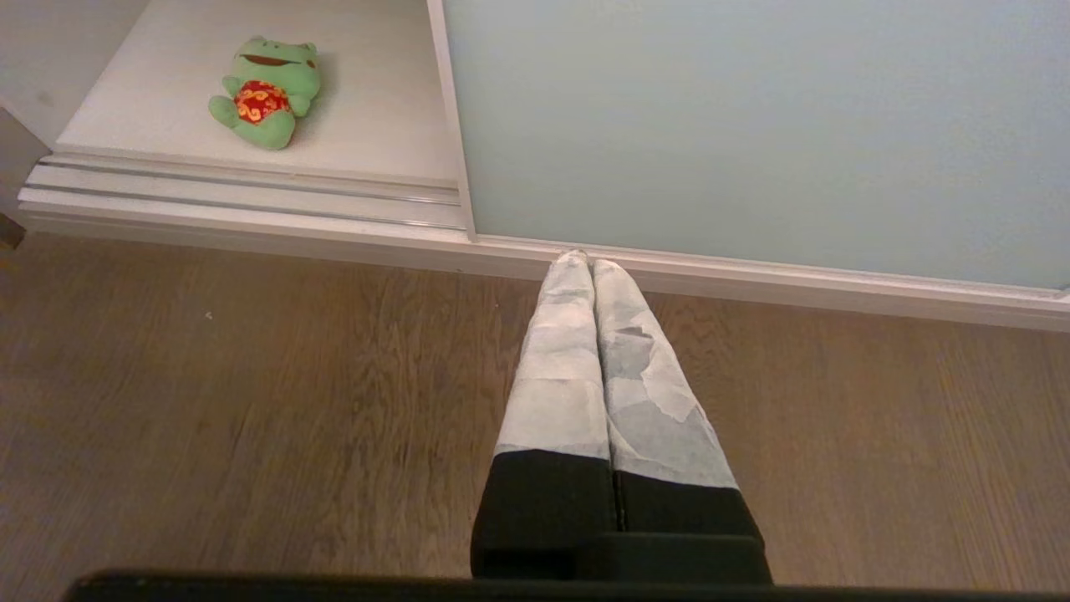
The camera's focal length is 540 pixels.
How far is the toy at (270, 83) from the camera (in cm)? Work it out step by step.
Actual size ≈ 15.3 cm
Endpoints: (241, 136), (292, 44)
Apparent size = √((292 - 241)² + (136 - 44)²) = 105 px
Distance = focal length × actual size / apparent size = 540 × 15.3 / 105 = 78.7 cm
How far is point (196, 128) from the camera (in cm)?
78.1
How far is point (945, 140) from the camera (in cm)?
50.2
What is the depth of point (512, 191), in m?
0.62
